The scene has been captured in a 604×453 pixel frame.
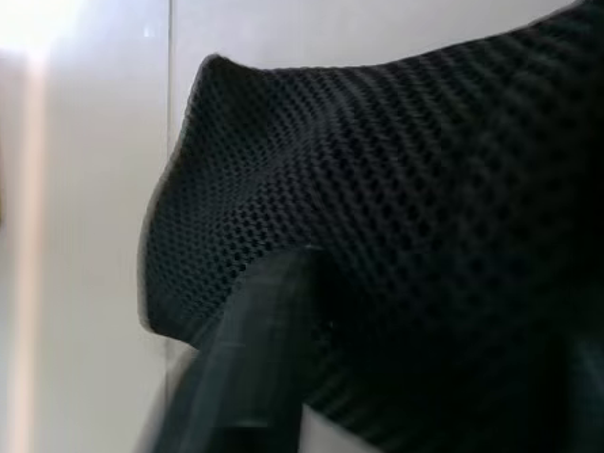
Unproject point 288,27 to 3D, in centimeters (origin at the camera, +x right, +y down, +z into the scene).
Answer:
(-0.4, -6.2, 17.0)

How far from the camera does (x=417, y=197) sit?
0.087 meters

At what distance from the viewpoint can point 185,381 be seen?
0.065 metres

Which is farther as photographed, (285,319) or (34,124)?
(34,124)

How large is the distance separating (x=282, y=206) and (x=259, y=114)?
4.6cm

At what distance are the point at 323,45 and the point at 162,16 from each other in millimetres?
100

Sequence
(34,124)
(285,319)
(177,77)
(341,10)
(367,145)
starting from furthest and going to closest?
(34,124) → (177,77) → (341,10) → (367,145) → (285,319)

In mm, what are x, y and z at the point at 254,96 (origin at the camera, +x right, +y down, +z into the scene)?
(-13, -37, 155)

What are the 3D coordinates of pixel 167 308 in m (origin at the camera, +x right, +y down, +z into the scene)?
(-0.038, 0.023, 0.155)

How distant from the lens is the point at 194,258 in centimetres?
14.4

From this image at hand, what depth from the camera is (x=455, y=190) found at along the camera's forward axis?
0.083 meters

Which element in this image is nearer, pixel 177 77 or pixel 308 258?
pixel 308 258

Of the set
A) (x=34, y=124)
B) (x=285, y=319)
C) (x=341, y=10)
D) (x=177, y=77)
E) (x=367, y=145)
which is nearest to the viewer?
(x=285, y=319)

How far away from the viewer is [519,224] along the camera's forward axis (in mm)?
73

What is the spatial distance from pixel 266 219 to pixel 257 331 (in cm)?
5.2

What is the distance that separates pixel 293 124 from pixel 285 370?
0.083 meters

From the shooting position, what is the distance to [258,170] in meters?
0.135

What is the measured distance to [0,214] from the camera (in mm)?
317

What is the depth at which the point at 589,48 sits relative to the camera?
0.250 ft

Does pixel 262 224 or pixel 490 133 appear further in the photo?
pixel 262 224

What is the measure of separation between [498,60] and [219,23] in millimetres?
135

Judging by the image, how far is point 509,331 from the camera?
0.233ft

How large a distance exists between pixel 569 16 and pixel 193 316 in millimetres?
111
